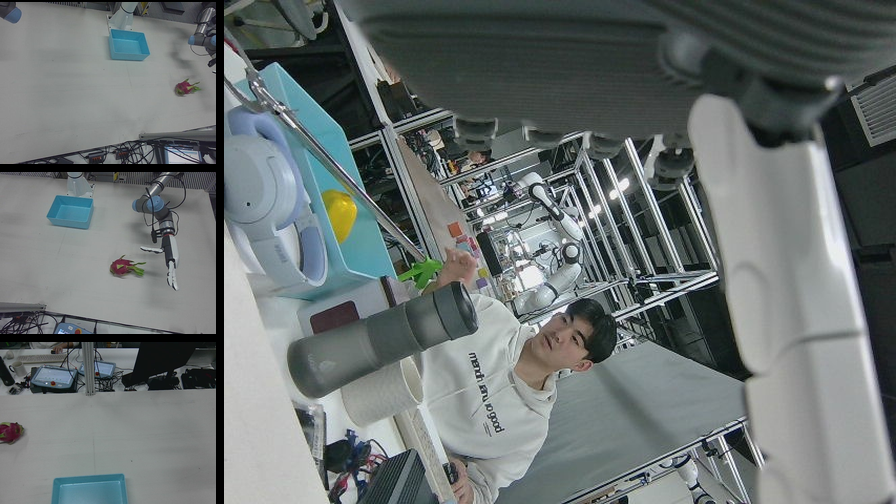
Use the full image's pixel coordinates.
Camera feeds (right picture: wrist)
> How much is the distance from the spot at (760, 117) to the person located at (512, 387)?
a: 53.5 inches b: 11.3 inches c: 24.6 inches
a
> How much is the distance from the spot at (490, 449) to the spot at (790, 184)?
a: 117.9 inches b: 54.4 inches
b
> How much is the distance from the spot at (815, 439) to the spot at (789, 153)?
a: 7.3 inches b: 1.7 inches c: 3.6 inches d: 14.9 inches
b
> How much is the distance from the spot at (669, 93) to the spot at (802, 153)?
a: 0.2 inches b: 1.0 inches c: 0.3 inches d: 0.6 inches
b
> What's the depth of the person located at (512, 387) in this frame?
a: 178.8 inches b: 53.5 inches c: 80.0 inches d: 119.6 inches
b
> Which has the larger distance to the camera, the spot at (789, 153) or the spot at (490, 449)?
a: the spot at (490, 449) b: the spot at (789, 153)
a
